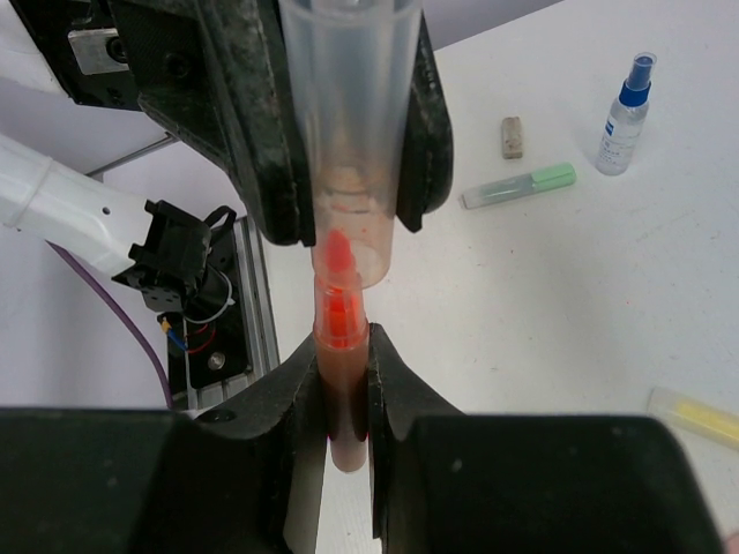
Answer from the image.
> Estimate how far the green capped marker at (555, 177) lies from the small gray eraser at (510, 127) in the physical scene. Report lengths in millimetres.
89 mm.
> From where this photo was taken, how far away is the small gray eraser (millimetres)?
521 mm.
